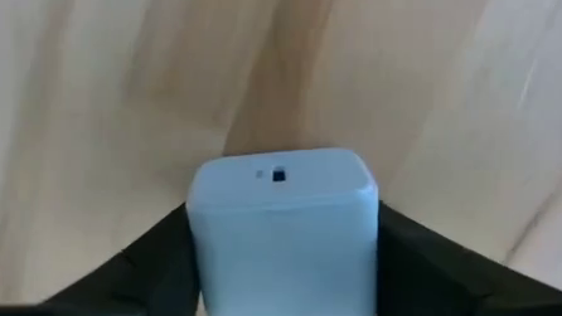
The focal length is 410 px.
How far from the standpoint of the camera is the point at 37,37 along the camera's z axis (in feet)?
0.287

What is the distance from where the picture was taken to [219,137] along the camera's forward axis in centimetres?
9.8

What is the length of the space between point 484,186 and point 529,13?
0.041m

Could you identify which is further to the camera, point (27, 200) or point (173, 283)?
point (27, 200)

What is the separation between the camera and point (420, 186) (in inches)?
4.10

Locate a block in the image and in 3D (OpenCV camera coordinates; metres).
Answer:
(282, 258), at (0.000, 0.020, 0.082)

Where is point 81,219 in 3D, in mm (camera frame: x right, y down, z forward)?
(-53, 16, 105)

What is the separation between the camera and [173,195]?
0.103 metres

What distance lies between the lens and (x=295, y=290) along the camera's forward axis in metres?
0.085

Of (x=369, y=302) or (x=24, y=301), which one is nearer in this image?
(x=369, y=302)

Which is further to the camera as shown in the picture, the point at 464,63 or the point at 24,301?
the point at 24,301

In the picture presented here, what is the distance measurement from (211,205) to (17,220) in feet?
0.208

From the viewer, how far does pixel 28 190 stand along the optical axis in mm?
101

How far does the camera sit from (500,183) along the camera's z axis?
10.5cm

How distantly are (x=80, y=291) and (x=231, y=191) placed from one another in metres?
0.033

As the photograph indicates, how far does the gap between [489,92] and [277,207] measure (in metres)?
0.057

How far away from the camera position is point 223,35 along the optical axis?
0.293 feet

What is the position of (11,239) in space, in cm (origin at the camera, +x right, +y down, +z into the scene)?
(-7.4, 2.2, 10.6)
